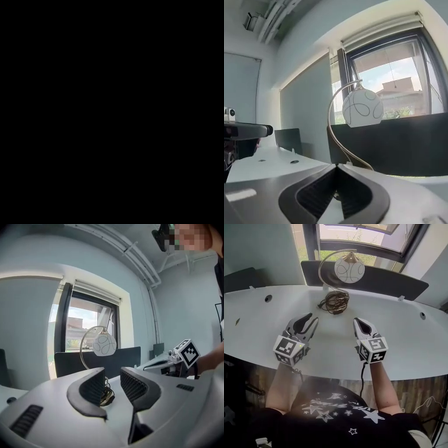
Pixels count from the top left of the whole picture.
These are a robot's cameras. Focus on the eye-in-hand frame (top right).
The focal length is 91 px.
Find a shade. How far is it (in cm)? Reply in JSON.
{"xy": [361, 108], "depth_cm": 23.3}
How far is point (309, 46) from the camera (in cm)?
70.7
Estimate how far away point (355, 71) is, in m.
0.813
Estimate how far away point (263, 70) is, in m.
1.252
